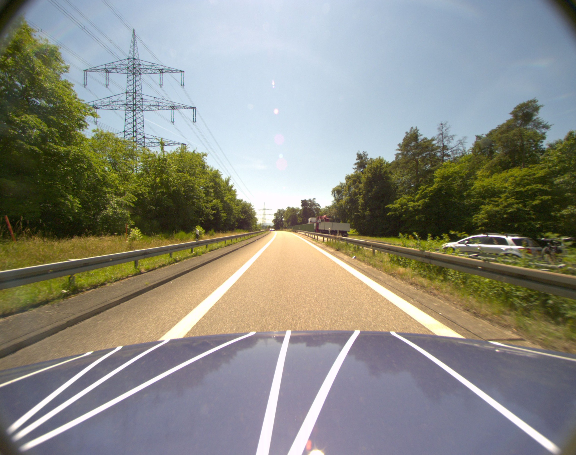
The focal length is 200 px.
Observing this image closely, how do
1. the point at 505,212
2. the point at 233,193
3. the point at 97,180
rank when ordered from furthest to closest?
1. the point at 233,193
2. the point at 505,212
3. the point at 97,180

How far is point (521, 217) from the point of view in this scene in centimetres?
2101

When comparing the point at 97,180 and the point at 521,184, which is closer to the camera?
the point at 97,180

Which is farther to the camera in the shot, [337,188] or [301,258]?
[337,188]

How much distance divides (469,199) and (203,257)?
113ft

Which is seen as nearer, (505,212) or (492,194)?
(505,212)

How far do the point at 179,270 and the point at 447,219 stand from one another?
117ft

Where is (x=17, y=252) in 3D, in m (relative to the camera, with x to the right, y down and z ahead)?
(-8.95, 0.76, 6.66)

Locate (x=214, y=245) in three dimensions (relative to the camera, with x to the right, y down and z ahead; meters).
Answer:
(-5.63, 1.15, 15.16)

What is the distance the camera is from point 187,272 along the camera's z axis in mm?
7406

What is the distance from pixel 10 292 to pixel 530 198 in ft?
119

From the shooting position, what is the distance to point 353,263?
858cm

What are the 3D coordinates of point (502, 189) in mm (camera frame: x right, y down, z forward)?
(24756, -4632, 23466)

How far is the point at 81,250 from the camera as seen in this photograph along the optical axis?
8.50m

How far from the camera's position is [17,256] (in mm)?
6610

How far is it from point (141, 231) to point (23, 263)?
11.7 m

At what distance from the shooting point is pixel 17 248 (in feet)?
24.0

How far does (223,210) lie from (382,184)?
29.0 metres

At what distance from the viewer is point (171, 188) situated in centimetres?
2270

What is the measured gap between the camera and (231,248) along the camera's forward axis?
1517 centimetres

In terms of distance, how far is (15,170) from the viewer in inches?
380

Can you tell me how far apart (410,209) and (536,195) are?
1193cm

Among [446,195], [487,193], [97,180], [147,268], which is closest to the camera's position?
[147,268]
